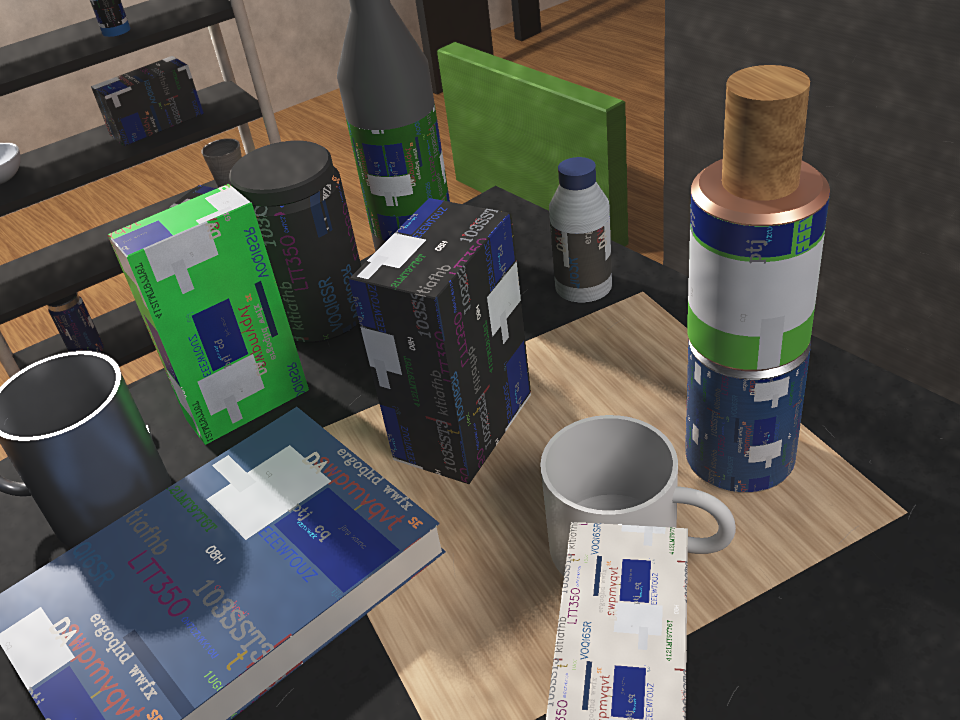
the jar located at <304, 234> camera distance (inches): 30
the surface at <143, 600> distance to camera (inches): 24
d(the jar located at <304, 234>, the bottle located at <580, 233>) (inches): 9
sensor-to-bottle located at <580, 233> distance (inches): 31
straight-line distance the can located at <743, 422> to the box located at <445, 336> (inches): 8
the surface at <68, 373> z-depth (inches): 27
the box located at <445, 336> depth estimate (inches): 24
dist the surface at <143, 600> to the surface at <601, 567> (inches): 11
